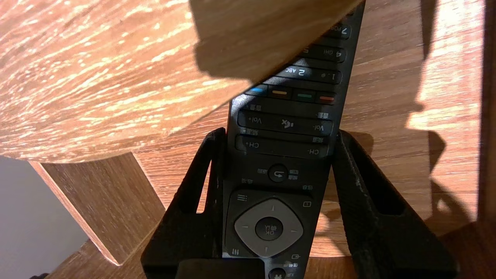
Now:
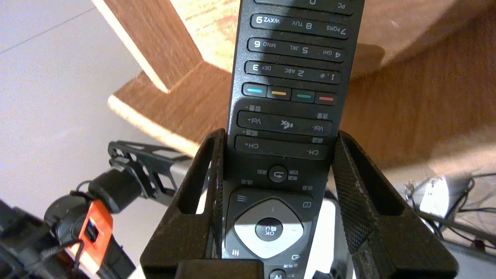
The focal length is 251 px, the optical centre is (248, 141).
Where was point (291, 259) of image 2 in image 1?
moved
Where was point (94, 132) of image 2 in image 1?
[14, 251]
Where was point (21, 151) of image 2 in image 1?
out of view
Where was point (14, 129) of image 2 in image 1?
out of view
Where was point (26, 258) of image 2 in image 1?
out of view
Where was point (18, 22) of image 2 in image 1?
out of view
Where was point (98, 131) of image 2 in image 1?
[20, 249]
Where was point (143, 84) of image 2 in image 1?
[84, 259]
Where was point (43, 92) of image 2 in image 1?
out of view
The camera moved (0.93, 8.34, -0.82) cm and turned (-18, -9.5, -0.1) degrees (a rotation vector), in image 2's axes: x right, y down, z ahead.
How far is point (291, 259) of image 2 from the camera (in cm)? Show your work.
Match in image 1: it moved, so can't triangulate
Depth by eye ≈ 10.6 cm
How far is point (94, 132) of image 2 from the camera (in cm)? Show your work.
Match in image 1: (14, 251)
Lens distortion: small
With the camera's turn undone = (14, 251) rotated by (18, 9.5, 0.1) degrees = (95, 158)
Shift in y = 158 - 132 = 26 px
Pixels from centre = 158 - 141 = 17 px
Depth = (focal length * move down - pixels from centre * move ahead) / shift = (251 * 8.34 - 17 * (-0.82)) / 26 = (2093.34 - (-13.94)) / 26 = 2107.28 / 26 = 81.0 cm
